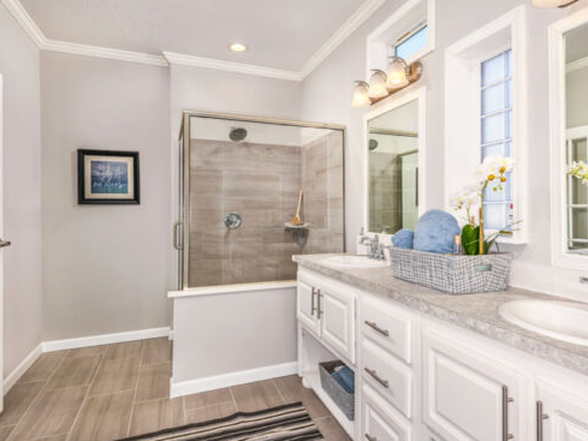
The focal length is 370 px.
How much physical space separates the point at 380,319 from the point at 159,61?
10.4 ft

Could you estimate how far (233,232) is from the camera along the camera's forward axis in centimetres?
279

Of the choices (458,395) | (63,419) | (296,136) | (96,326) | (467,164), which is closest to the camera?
(458,395)

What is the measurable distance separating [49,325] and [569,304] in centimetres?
372

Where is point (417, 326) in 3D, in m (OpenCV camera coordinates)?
(0.44, 0.37, 1.29)

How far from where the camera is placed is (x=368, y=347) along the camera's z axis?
5.27 ft

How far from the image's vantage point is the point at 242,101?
3.62 meters

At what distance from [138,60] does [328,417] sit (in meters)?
3.32

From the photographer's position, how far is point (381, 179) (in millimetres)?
2457

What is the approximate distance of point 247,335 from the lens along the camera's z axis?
264 cm

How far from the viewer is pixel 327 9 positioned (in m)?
2.56

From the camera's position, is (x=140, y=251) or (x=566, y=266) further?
(x=140, y=251)

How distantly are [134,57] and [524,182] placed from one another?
133 inches

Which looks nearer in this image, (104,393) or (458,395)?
(458,395)

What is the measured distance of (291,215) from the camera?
295 centimetres

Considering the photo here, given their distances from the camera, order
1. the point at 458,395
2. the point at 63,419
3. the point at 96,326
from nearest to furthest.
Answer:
the point at 458,395, the point at 63,419, the point at 96,326

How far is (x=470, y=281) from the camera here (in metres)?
1.33

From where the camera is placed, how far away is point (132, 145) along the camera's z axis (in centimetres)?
348

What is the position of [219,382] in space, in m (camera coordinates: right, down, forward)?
(-0.49, 1.09, 2.56)

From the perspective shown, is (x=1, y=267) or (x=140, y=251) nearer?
(x=1, y=267)

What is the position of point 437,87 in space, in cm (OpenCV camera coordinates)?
(75, -70, 190)

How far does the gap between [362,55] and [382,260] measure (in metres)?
1.46

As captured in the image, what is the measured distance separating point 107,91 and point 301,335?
2.71 metres
